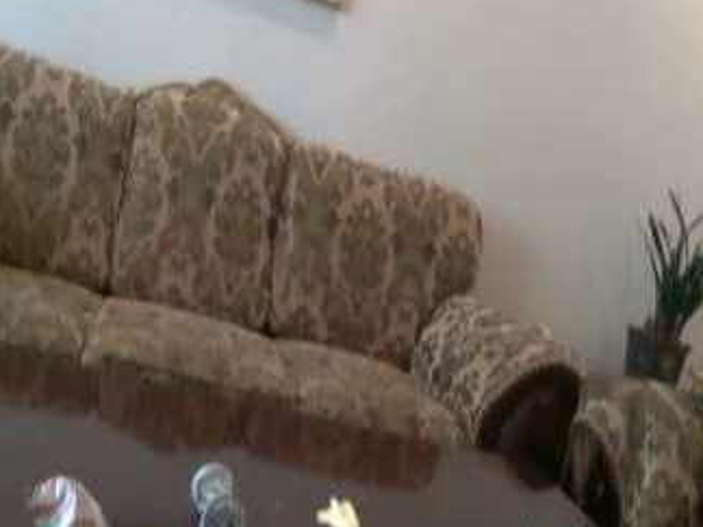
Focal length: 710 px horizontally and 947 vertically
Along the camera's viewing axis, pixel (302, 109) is 2.76m out.
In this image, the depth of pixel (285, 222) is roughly 2.48m.
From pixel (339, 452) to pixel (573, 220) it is 2.01m.
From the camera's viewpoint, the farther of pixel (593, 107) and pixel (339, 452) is pixel (593, 107).
